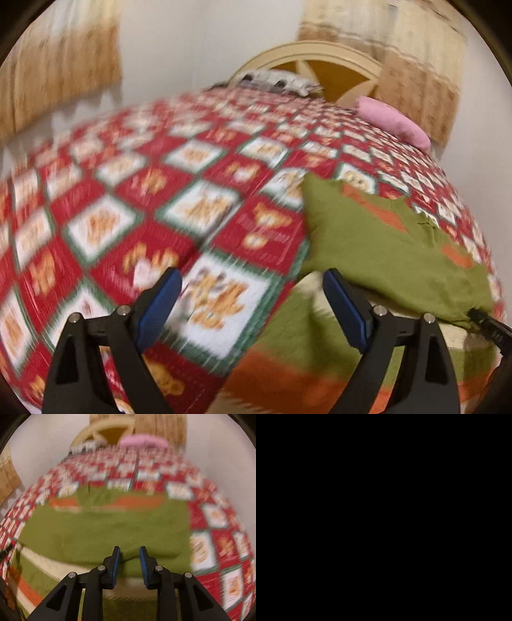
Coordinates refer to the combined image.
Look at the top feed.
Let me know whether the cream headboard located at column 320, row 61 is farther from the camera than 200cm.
Nope.

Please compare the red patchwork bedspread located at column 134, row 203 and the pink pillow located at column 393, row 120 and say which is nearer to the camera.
That's the red patchwork bedspread.

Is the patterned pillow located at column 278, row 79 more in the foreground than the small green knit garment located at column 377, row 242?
Nope.

